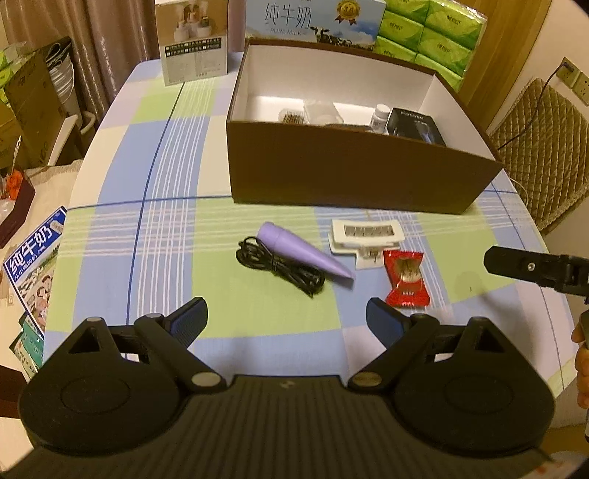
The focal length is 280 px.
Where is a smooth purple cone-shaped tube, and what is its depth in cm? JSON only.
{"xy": [281, 241], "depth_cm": 28.0}
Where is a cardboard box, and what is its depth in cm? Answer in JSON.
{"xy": [279, 163], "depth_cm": 27.5}
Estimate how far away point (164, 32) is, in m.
0.352
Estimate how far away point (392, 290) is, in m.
0.271
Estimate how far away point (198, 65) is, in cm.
44.3
